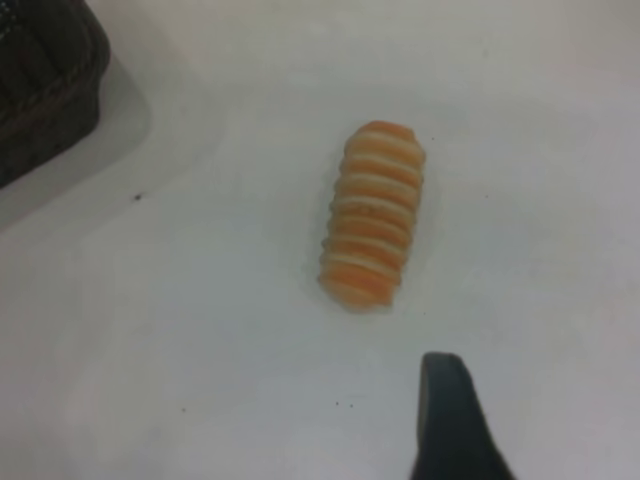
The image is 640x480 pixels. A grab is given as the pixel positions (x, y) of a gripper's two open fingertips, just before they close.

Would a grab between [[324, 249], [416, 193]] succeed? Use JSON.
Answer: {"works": false, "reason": "too_narrow"}

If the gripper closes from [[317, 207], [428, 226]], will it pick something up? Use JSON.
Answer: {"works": true}

